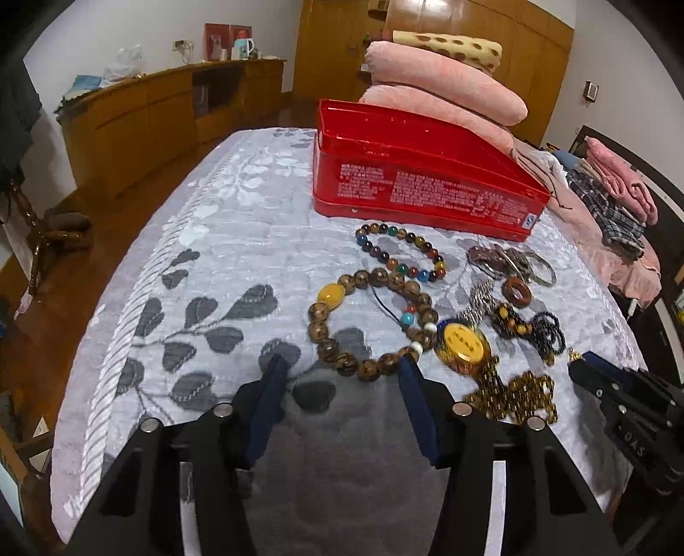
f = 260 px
<question>which is deeper the grey leaf-patterned bedspread located at (x=205, y=274) or the wooden sideboard located at (x=163, y=116)</question>
<answer>the wooden sideboard</answer>
<question>which is deeper point (x=157, y=116) or the red tin box located at (x=421, y=178)</question>
<answer>point (x=157, y=116)</answer>
<question>which is deeper point (x=354, y=268) or point (x=333, y=318)</question>
<answer>point (x=354, y=268)</answer>
<question>which is deeper point (x=535, y=134) or point (x=484, y=344)</question>
<answer>point (x=535, y=134)</answer>
<question>How far away from the viewer does point (x=491, y=303) sit, in m? A rough figure will do.</question>
<answer>0.17 metres</answer>
<question>In three-dimensional space, how far apart are point (x=333, y=318) and the wooden sideboard located at (x=163, y=116), in m? A rough figure will do.</question>
<answer>1.71 metres</answer>
<question>Depth estimate for point (x=434, y=306), please. Use m. A rough figure will do.</question>
<answer>0.16 metres</answer>
<question>Say how far the red tin box located at (x=421, y=178) is from the grey leaf-patterned bedspread located at (x=205, y=274). Use m. A rough figure will do.</question>
<answer>0.18 metres</answer>
